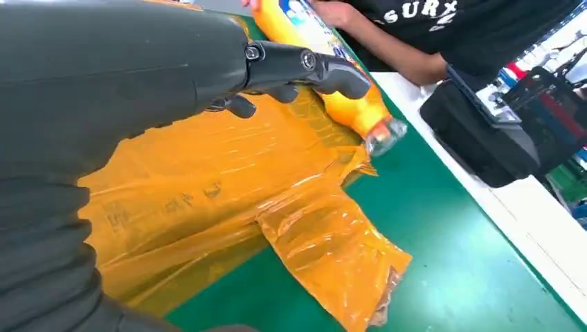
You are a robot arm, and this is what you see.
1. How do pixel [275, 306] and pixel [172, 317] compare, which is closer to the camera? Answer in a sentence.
Between pixel [275, 306] and pixel [172, 317], the one more in the foreground is pixel [172, 317].
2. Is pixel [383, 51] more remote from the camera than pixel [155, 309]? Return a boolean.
True
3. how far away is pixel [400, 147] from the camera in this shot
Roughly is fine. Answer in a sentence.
The camera is separated from pixel [400, 147] by 555 mm.
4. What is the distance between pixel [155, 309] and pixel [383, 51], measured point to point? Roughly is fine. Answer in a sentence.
A string stretched from pixel [155, 309] to pixel [383, 51] would measure 744 mm.
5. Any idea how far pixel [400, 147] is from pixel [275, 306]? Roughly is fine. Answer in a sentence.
The distance of pixel [400, 147] from pixel [275, 306] is about 417 mm.
